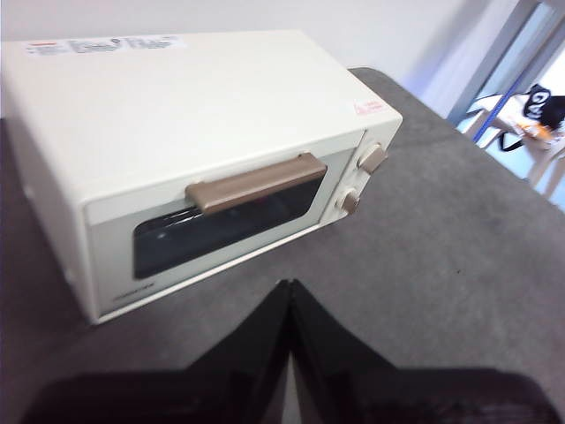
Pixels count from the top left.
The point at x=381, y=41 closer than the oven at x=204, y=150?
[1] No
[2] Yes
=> [1] No
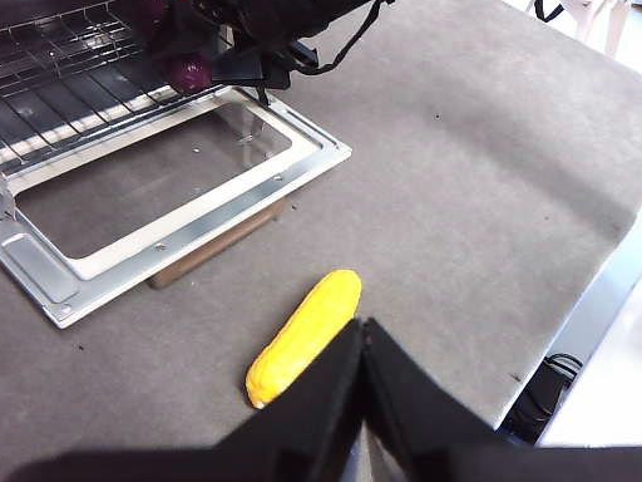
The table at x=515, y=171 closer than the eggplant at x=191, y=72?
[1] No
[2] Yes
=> [1] No
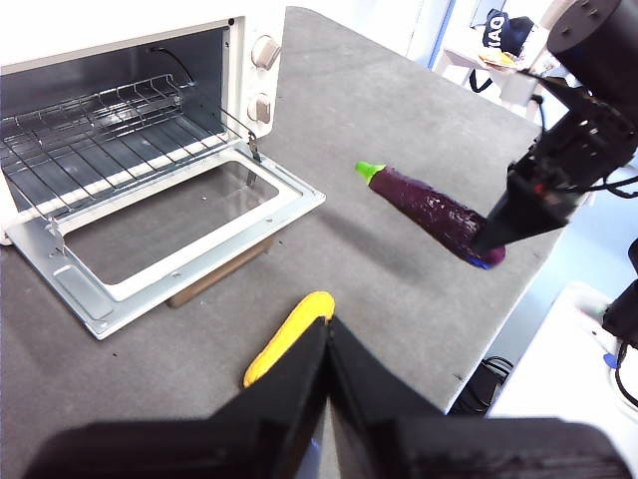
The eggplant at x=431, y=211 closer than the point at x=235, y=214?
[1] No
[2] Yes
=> [2] Yes
